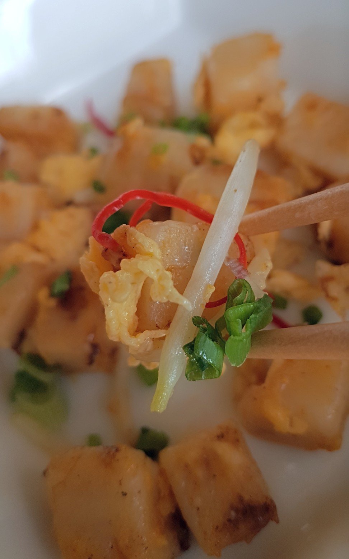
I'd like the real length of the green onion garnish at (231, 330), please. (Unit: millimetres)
18
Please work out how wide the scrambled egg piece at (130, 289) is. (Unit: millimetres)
17
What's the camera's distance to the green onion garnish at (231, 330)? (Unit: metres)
0.087
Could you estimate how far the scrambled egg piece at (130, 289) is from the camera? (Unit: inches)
3.6
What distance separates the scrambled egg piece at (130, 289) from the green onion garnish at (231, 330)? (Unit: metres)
0.017
